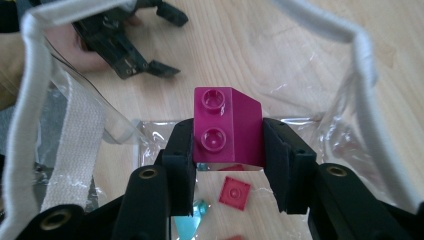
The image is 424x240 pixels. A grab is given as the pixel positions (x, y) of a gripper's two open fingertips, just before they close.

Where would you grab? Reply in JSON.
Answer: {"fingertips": [[213, 184], [256, 199]]}

